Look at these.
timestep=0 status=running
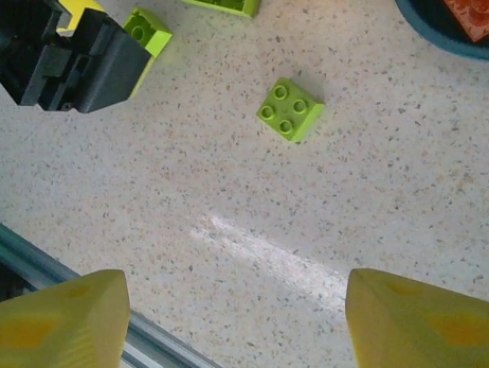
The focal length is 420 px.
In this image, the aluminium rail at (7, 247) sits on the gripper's left.
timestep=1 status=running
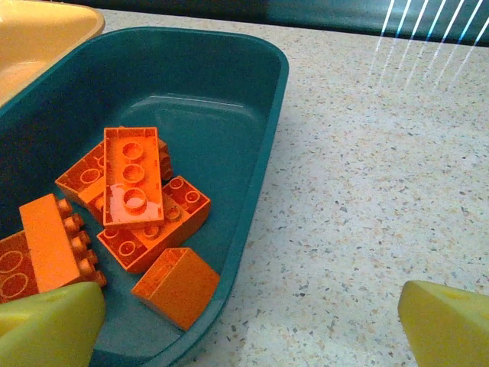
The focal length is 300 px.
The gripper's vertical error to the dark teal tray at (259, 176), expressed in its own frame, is 14 millimeters up.
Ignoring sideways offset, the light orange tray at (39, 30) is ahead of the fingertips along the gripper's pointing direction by 271 millimeters.
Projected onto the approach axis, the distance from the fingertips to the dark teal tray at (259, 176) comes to 61 millimeters.
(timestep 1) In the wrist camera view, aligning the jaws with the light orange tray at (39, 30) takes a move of 213 millimeters to the left and 81 millimeters up.
